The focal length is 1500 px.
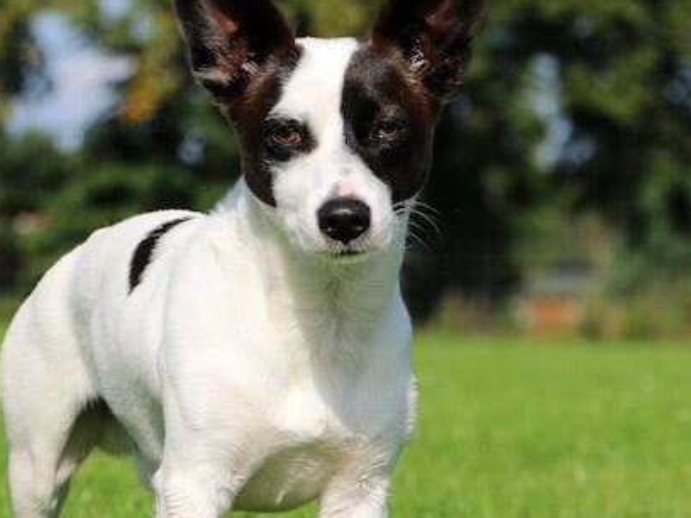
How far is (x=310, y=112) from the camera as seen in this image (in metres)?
3.92

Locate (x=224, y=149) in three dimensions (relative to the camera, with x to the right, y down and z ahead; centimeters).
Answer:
(-285, -257, 3530)

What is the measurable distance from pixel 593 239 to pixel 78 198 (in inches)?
555

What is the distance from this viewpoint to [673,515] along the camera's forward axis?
766 centimetres

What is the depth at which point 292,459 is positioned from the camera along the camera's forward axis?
406 centimetres

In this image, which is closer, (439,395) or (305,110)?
(305,110)

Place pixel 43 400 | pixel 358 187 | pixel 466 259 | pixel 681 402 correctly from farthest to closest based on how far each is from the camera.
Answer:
1. pixel 466 259
2. pixel 681 402
3. pixel 43 400
4. pixel 358 187

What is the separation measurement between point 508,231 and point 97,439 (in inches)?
1388

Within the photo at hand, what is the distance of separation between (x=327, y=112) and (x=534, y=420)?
26.1 ft

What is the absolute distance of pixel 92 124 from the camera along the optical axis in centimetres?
3687

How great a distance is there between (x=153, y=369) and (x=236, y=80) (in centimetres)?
86

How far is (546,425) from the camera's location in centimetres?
1127

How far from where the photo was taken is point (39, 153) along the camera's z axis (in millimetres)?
44718

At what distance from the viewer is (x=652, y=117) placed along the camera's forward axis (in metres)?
39.1

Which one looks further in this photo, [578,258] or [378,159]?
[578,258]

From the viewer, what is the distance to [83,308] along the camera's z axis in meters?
4.86

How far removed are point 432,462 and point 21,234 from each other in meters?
27.9

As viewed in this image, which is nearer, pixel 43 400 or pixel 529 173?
pixel 43 400

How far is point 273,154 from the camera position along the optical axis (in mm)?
3986

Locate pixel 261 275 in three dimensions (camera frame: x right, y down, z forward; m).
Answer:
(-0.23, 0.04, 4.12)

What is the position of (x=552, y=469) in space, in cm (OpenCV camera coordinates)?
(128, 130, 922)

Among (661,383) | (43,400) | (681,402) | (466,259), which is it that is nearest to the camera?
(43,400)

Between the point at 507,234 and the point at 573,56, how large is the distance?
485 centimetres
